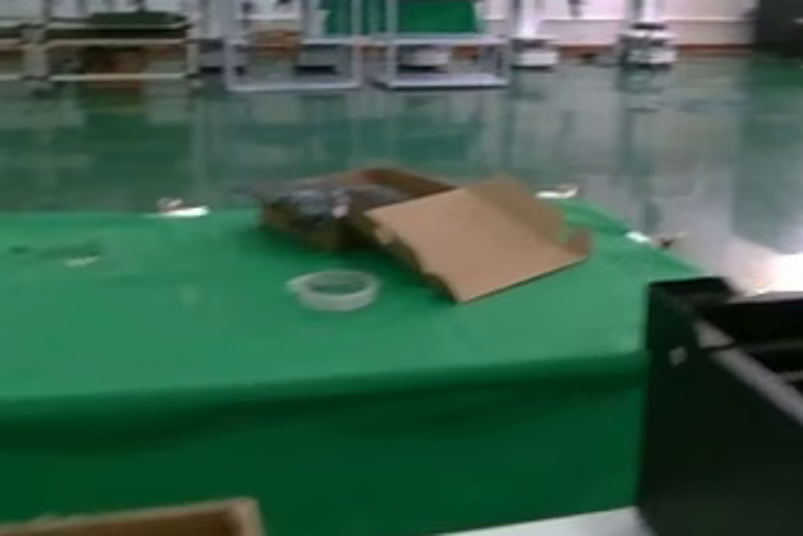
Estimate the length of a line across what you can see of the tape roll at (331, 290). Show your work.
True span ≈ 10.3 cm
Edge pixels: (287, 291), (380, 291)
Apparent span = 380 - 287 = 93 px
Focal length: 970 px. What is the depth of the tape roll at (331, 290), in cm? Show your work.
Depth = focal length * true span / apparent span = 970 * 10.3 / 93 = 107.4 cm
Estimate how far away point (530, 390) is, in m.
0.912
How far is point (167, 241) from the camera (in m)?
1.231
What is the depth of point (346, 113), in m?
5.859
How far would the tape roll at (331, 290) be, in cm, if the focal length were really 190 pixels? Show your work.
Depth = focal length * true span / apparent span = 190 * 10.3 / 93 = 21.0 cm
